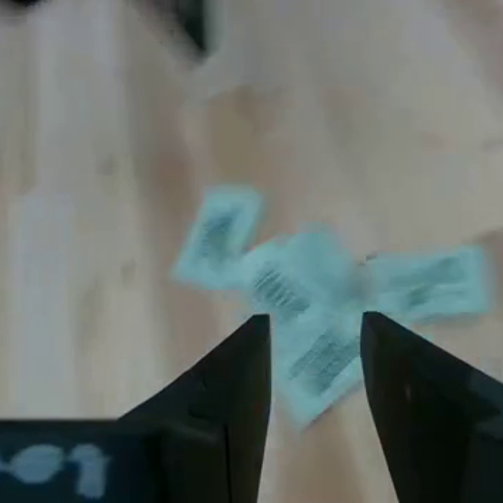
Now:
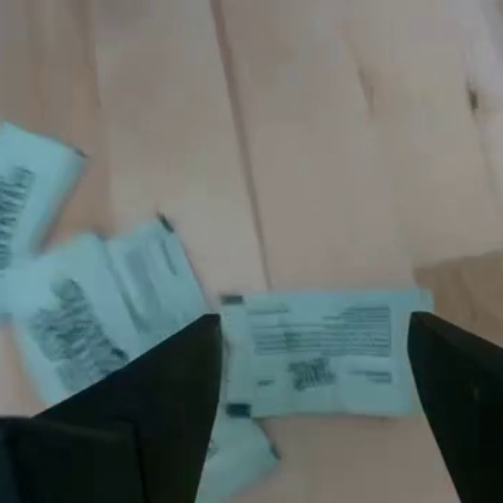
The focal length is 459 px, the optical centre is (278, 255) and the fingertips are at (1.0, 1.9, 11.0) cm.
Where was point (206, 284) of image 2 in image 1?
[349, 256]
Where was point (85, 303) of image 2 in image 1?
[278, 273]
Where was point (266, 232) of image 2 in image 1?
[380, 224]
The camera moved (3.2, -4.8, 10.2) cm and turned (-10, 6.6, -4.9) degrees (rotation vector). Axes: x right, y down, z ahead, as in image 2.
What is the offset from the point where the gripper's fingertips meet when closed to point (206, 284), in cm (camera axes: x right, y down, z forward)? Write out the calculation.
Same point in image 1: (349, 256)
Lens distortion: small
With the camera's turn undone = (349, 256) rotated by (10, -6.6, 4.9) degrees = (299, 179)
Parallax in y = 179 - 284 = -105 px
Pixels from centre = 179 - 255 = -76 px
Depth = (focal length * move down - pixels from centre * move ahead) / parallax = (459 * (-4.8) - (-76) * 10.2) / (-105) = (-2203.2 - (-775.2)) / (-105) = -1428 / (-105) = 13.6 cm
Right of the camera = (x - centre x) * depth / focal length = (206 - 278) * 13.6 / 459 = -2.1 cm
Down from the camera = (y - centre y) * depth / focal length = (284 - 255) * 13.6 / 459 = 0.9 cm
Offset = (right, down, depth) - fingertips = (-2.1, 0.9, 13.6) - (1.0, 1.9, 11.0) = (-3.1, -1.0, 2.6) cm
Between the fingers? no
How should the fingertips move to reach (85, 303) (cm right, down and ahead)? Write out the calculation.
Same point in image 1: (278, 273)
Lens distortion: small
With the camera's turn undone = (278, 273) rotated by (10, -6.6, 4.9) degrees = (226, 190)
Parallax in x = 226 - 85 = 141 px
Pixels from centre = 226 - 278 = -52 px
Depth = (focal length * move right - pixels from centre * move ahead) / parallax = (459 * 3.2 - (-52) * 10.2) / 141 = (1468.8 - (-530.4)) / 141 = 1999.2 / 141 = 14.2 cm
Right of the camera = (x - centre x) * depth / focal length = (85 - 278) * 14.2 / 459 = -6.0 cm
Down from the camera = (y - centre y) * depth / focal length = (303 - 255) * 14.2 / 459 = 1.5 cm
Offset = (right, down, depth) - fingertips = (-6.0, 1.5, 14.2) - (1.0, 1.9, 11.0) = (-7.0, -0.4, 3.2) cm
Between the fingers? no
